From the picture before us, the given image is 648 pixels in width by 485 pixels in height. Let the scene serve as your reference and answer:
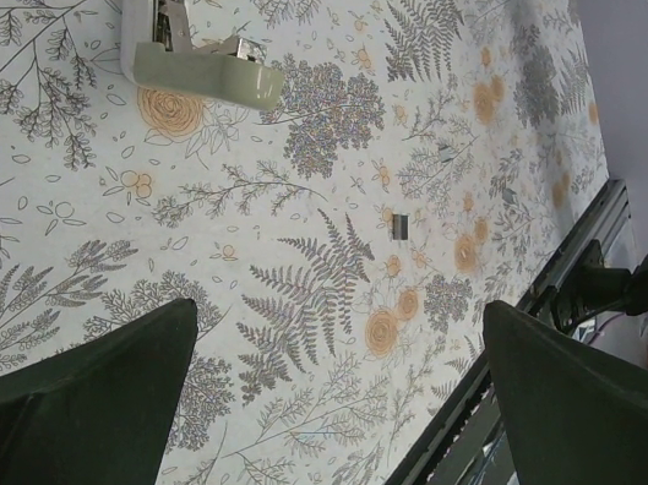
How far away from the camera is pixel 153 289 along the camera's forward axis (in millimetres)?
269

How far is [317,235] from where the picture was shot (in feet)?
1.154

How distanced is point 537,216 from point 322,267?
15.02 inches

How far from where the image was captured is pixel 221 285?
298mm

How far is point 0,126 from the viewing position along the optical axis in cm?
22.4

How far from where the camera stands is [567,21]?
0.698 meters

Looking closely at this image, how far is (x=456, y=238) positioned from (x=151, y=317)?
396mm

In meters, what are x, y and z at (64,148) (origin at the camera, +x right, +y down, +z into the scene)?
(-0.129, -0.046, 0.242)

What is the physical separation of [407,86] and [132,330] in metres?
0.374

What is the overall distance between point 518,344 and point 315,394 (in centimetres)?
25.2

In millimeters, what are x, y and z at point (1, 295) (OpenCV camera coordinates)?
(-147, 24, 223)

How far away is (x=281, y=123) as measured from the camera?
0.333 metres

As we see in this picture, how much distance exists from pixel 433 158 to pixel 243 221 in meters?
0.223

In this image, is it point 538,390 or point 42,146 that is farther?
point 42,146

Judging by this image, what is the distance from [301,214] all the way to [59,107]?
6.32 inches

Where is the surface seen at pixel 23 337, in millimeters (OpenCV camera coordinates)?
(-140, 45, 228)

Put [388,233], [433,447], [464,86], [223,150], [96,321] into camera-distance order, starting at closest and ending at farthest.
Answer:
1. [96,321]
2. [223,150]
3. [388,233]
4. [433,447]
5. [464,86]

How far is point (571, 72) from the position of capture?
70.1cm

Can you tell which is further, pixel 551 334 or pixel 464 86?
pixel 464 86

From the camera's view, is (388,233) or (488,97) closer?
(388,233)

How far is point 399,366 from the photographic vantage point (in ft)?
1.353

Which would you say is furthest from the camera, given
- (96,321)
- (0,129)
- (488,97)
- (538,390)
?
(488,97)

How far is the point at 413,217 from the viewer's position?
0.430m
